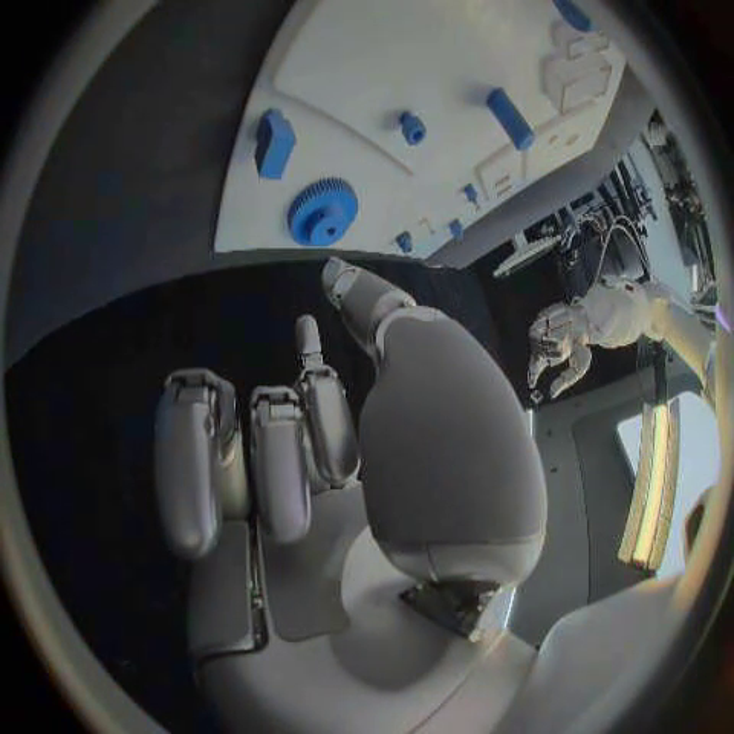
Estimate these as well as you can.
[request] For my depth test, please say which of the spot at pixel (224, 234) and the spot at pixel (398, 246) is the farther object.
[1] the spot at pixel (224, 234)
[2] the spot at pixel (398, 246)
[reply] [2]
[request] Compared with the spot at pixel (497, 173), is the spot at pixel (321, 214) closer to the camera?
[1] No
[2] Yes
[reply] [2]
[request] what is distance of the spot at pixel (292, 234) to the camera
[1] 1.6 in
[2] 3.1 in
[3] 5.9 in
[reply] [3]
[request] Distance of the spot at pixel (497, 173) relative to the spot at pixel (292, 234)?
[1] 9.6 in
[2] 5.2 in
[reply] [1]
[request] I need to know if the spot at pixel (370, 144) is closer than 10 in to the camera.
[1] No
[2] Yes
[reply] [2]
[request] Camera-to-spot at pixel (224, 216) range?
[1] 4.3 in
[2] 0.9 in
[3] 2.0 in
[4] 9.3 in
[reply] [1]
